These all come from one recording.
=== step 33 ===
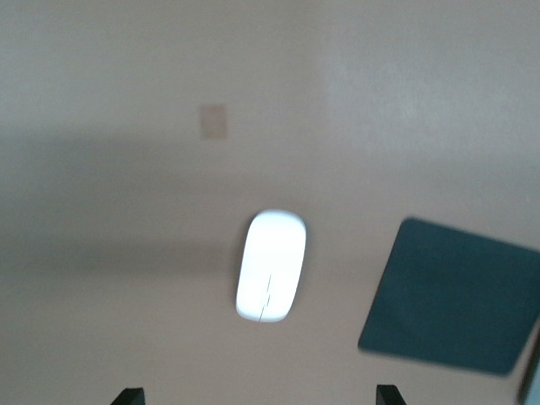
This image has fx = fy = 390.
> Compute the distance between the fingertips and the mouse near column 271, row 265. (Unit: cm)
22.6 cm
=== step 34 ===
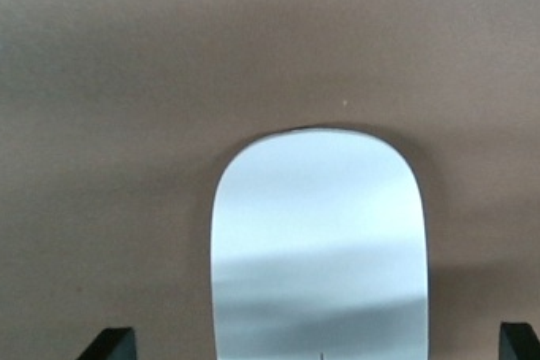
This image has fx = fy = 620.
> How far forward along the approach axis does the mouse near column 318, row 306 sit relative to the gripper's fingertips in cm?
0.6 cm
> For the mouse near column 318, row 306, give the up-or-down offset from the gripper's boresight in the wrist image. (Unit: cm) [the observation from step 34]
0.6 cm up
